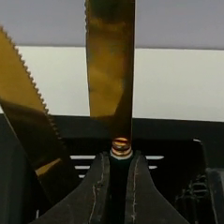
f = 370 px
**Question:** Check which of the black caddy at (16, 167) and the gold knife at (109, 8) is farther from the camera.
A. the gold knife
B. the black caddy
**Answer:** B

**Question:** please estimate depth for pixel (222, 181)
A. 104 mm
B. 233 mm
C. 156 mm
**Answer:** C

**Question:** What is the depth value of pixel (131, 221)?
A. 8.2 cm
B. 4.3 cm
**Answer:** A

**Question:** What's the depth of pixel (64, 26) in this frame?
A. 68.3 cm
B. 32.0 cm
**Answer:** B

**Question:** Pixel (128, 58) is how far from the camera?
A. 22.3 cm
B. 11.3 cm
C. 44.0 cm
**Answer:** B

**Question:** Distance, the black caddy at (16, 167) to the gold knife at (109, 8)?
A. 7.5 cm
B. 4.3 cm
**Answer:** A

